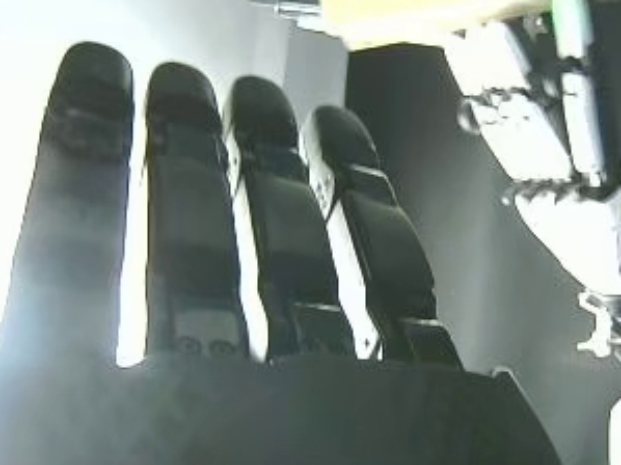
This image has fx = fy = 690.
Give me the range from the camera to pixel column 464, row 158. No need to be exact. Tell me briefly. Along the camera's viewing axis, pixel column 464, row 158 is 88 cm out.
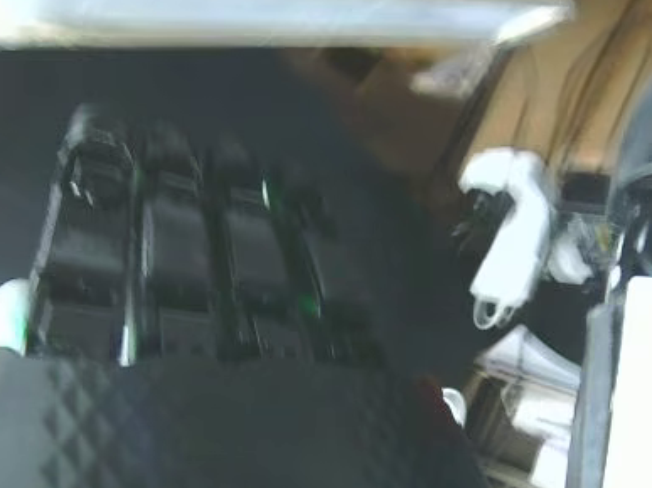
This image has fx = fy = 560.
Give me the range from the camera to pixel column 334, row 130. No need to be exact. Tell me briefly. Along the camera's viewing axis, pixel column 334, row 130 is 85 cm out.
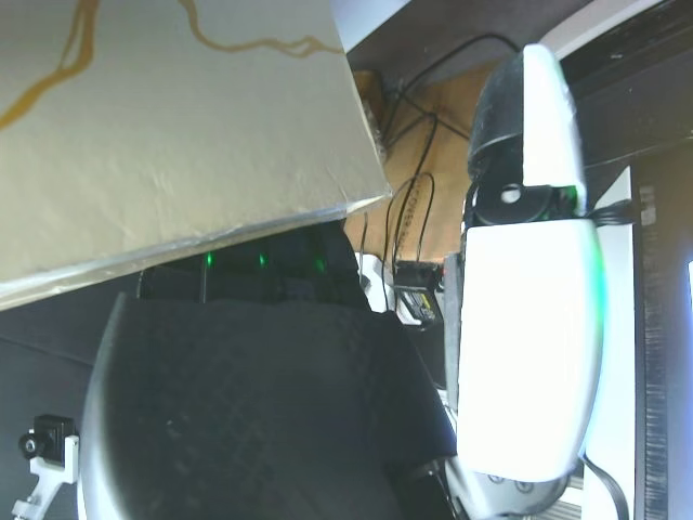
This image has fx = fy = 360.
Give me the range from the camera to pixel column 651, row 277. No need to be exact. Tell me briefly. Along the camera's viewing axis, pixel column 651, row 277 is 47 cm out.
